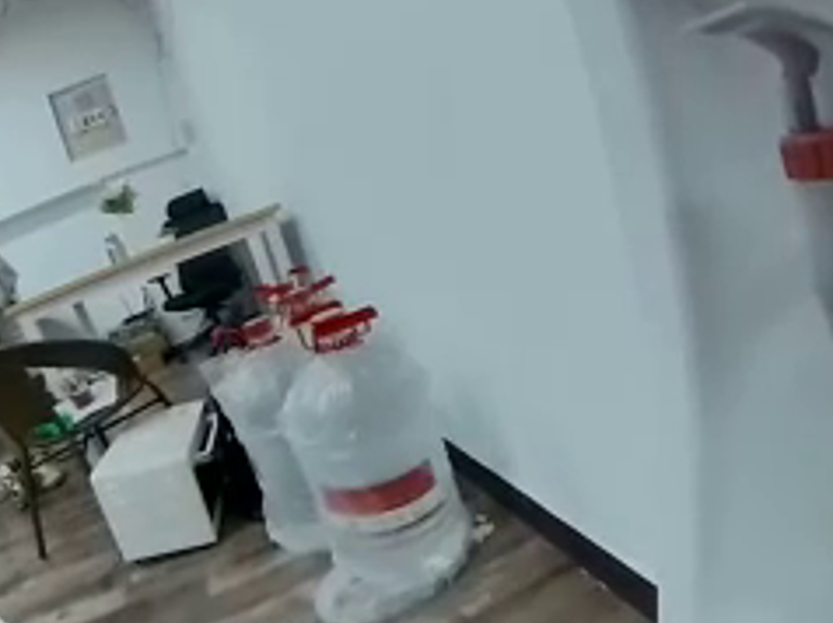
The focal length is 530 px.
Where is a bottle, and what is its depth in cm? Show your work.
Location: (355, 418)
Opposite edges: (306, 477), (444, 451)
Apparent size = sqrt((444 - 306)^2 + (477 - 451)^2) = 140 px
Physical size: about 23.2 cm
Depth = focal length * physical size / apparent size = 530 * 23.2 / 140 = 87.8 cm
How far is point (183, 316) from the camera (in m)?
3.854
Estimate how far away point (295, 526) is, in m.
1.102
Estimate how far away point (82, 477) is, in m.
2.006
